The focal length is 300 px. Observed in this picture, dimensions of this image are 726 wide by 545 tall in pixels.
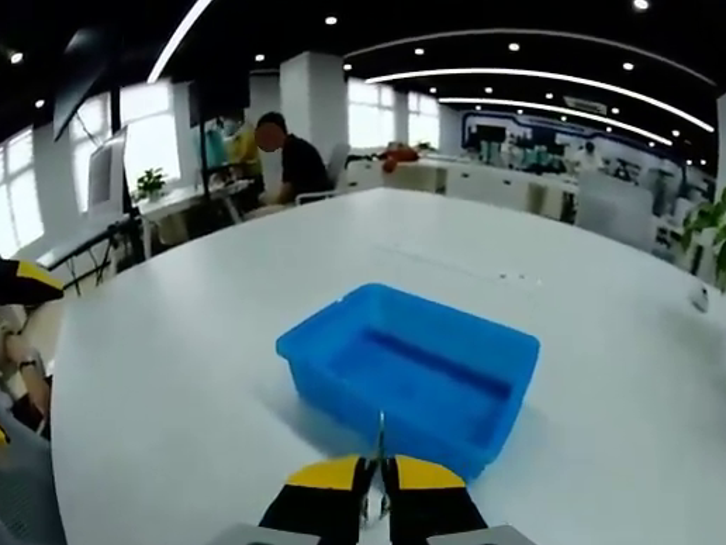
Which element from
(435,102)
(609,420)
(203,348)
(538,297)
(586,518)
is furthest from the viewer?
(435,102)

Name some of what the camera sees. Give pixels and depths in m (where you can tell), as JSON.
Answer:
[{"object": "container", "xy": [412, 364], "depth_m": 0.252}, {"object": "tweezers", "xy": [380, 445]}]

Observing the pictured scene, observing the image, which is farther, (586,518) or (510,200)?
(510,200)

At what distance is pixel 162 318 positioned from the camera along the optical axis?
1.124ft

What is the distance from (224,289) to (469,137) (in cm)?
634.8

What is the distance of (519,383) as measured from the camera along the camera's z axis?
161 mm

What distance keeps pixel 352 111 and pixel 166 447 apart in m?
5.760

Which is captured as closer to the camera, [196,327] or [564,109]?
[196,327]

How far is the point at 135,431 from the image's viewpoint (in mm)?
174

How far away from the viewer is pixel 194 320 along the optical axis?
0.336 metres

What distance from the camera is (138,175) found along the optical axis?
307.5 centimetres

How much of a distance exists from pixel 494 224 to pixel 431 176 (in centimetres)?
306.7

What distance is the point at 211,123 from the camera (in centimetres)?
148.3

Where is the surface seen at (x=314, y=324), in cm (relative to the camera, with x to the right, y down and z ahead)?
(-3.9, 4.2, 23.6)

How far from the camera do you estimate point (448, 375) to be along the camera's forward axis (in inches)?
9.25

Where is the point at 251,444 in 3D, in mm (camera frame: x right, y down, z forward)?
(-83, 121, 178)

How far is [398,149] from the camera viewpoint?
305.2 cm

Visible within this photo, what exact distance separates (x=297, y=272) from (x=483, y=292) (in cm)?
27.0
